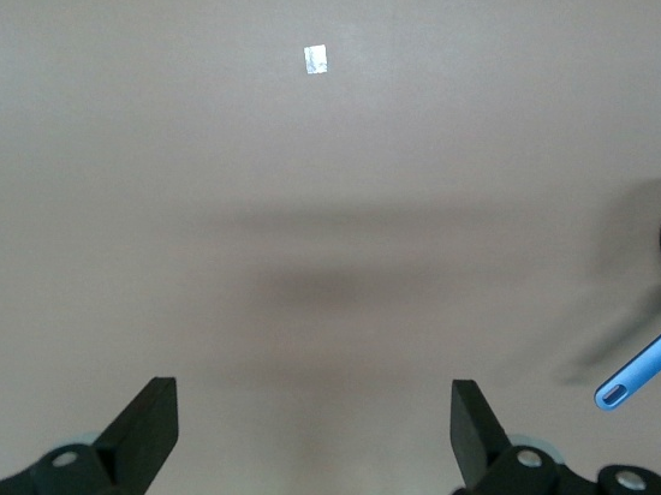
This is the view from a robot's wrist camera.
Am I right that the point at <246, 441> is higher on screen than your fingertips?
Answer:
no
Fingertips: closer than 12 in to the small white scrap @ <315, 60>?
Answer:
no
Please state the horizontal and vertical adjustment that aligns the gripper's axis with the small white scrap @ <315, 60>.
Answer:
1.0 in to the left, 8.0 in up
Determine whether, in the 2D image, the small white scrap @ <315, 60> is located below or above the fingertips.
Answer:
above
